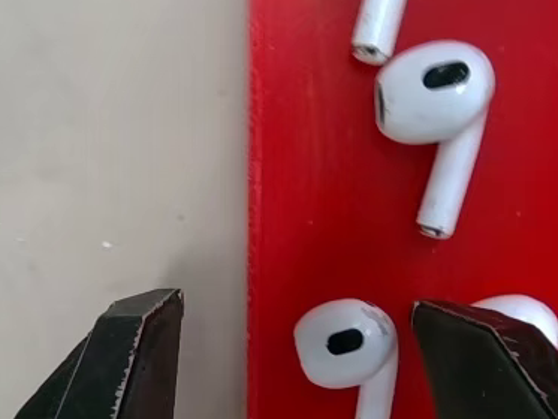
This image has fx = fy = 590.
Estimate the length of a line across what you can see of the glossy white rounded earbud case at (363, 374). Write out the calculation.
Physical size ≈ 1.7 cm
Endpoints: (305, 374), (395, 374)
Apparent size = 395 − 305 = 90 px
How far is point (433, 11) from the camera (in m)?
0.09
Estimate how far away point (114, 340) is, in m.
0.08
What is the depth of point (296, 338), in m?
0.10
